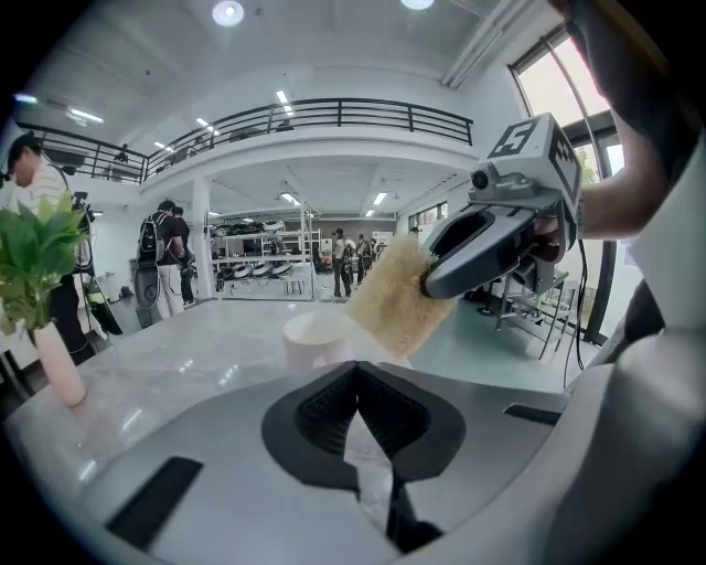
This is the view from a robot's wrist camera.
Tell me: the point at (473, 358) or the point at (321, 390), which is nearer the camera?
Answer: point at (321, 390)
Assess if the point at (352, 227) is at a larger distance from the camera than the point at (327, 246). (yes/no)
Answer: yes
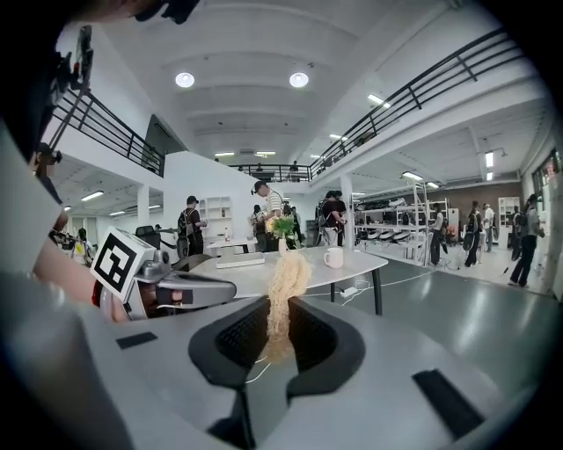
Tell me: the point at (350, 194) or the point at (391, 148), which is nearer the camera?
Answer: point at (391, 148)
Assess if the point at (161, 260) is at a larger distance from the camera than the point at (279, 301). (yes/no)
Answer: yes
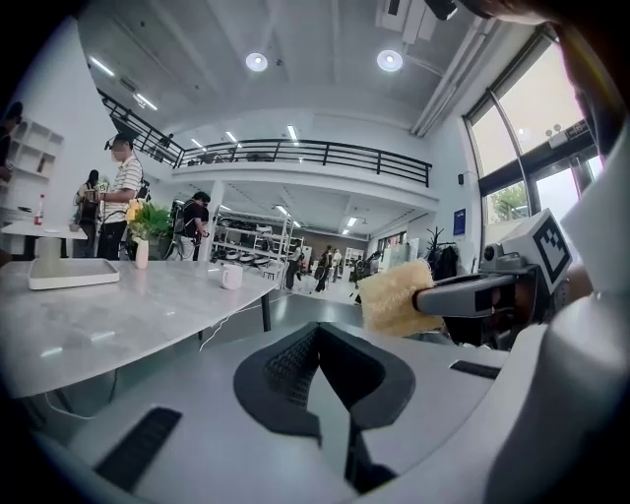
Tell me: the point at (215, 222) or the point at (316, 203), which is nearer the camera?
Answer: point at (215, 222)
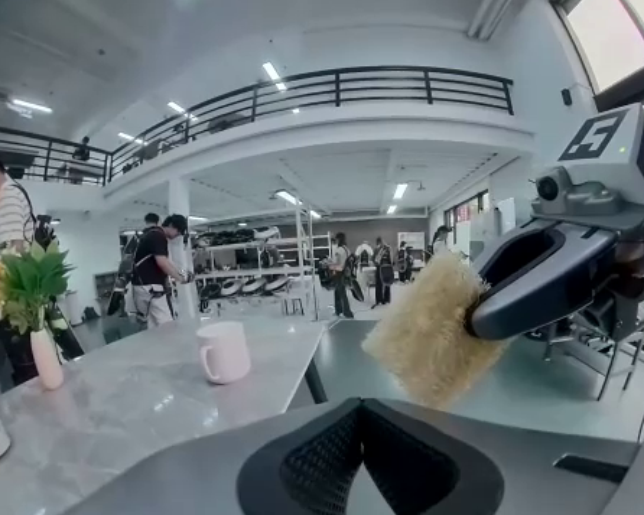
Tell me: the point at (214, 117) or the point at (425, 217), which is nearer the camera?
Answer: point at (214, 117)
